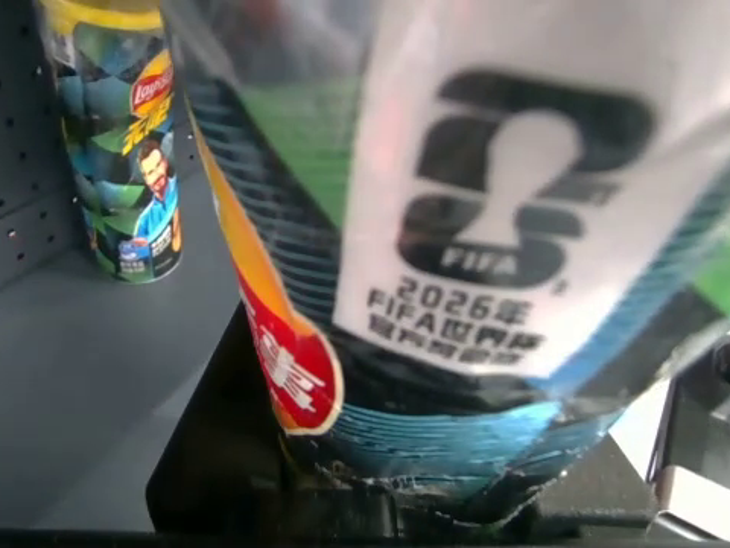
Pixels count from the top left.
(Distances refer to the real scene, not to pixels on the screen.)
how far the spot at column 174, row 350 from the spot at column 145, row 411 About 4.8 cm.
So how far is the spot at column 79, row 340 from the spot at column 114, row 212? About 9.4 cm.
What depth does the camera see the spot at column 14, row 216 at? About 30.6 cm.
What is the depth value of the spot at column 79, row 340? About 32.3 cm.
What's the camera depth reading for the spot at column 174, row 350? About 33.7 cm.
Estimate the true distance between the spot at column 14, row 216 and the spot at column 73, row 279. About 6.3 cm.
Which of these two is further from the camera: the spot at column 25, row 407, the spot at column 73, row 279? The spot at column 73, row 279.
